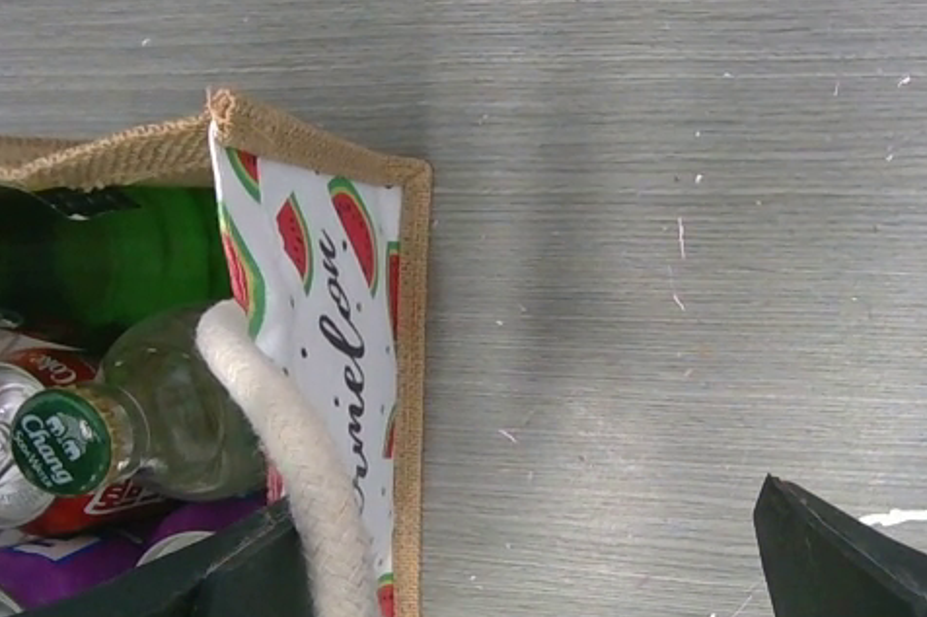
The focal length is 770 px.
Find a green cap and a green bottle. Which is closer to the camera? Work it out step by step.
Green cap: at (59, 435), depth ≈ 18.4 cm
Green bottle: at (37, 271), depth ≈ 21.6 cm
Comparison: 18.4 < 21.6
Closer to the camera: green cap
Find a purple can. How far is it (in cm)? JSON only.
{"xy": [193, 522], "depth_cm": 25.0}
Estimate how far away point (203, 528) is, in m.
0.249
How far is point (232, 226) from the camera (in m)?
0.189
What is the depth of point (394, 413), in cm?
32.1
